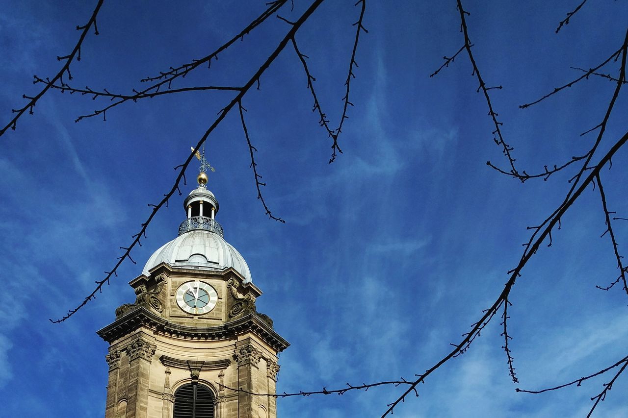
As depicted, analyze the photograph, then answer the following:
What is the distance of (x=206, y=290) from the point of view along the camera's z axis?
36.1 metres

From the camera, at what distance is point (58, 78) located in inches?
188

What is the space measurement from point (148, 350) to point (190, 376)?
93.3 inches

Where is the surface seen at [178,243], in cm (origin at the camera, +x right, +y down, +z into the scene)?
(-772, 198, 3938)

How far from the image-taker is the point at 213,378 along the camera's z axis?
1288 inches

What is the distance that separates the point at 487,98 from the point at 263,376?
28723 millimetres

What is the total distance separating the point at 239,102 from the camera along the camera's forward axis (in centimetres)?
536

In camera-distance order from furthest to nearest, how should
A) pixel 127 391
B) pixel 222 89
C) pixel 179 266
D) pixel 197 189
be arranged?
pixel 197 189, pixel 179 266, pixel 127 391, pixel 222 89

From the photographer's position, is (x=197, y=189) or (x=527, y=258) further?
(x=197, y=189)

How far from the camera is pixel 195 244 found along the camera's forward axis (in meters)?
39.1

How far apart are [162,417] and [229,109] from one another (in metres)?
27.5

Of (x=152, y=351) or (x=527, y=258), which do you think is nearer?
(x=527, y=258)

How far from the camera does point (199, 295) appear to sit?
117ft

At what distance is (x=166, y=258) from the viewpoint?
38031 mm

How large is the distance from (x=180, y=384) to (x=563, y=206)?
95.6 feet

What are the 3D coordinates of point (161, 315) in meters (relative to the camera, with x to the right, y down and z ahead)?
(-7.56, 5.29, 34.19)

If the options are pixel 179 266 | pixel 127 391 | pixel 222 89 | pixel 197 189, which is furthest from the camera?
pixel 197 189

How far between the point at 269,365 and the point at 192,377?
3735 millimetres

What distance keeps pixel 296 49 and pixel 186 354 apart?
29869mm

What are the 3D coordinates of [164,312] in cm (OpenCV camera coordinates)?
(-748, 517, 3453)

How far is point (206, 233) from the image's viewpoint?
4059 centimetres

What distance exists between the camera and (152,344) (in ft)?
107

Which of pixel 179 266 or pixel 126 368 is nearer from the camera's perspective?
pixel 126 368
